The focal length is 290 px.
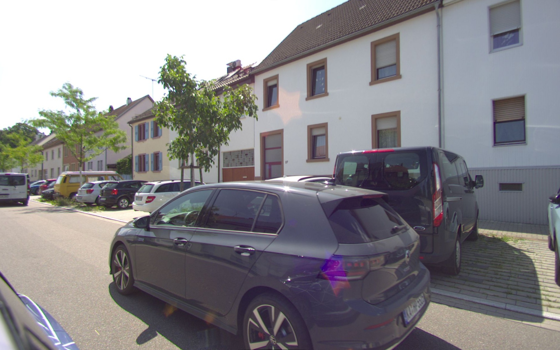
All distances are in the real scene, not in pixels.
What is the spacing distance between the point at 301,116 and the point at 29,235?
1150 cm

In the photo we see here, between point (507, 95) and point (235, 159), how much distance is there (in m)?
13.7

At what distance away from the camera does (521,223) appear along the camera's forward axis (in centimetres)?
911

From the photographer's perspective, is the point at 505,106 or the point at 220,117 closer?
the point at 220,117

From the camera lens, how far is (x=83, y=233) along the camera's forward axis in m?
8.46

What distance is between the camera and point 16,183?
18.6 metres

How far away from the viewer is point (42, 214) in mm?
13891

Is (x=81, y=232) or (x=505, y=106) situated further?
(x=505, y=106)

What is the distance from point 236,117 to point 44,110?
50.4 ft

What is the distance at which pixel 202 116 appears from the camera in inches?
381

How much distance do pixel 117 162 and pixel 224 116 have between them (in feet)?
101

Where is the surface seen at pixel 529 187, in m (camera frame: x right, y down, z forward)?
(7.67, 0.39, 8.81)

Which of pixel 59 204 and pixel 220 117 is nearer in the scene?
pixel 220 117

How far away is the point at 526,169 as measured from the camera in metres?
8.85

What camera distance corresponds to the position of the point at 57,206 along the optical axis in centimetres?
1751

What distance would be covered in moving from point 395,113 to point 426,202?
10861 millimetres

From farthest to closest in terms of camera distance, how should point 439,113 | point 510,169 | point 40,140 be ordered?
point 40,140
point 439,113
point 510,169

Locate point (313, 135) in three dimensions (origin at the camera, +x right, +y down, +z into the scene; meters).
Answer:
(1.86, -1.88, 14.51)

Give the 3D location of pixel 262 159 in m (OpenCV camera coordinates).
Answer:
(-0.75, -0.83, 16.77)

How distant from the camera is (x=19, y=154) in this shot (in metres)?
31.5

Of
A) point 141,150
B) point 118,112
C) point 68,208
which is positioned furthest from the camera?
point 118,112

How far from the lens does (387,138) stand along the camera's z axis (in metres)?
12.4

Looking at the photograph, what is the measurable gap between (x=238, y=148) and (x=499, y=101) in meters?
13.0
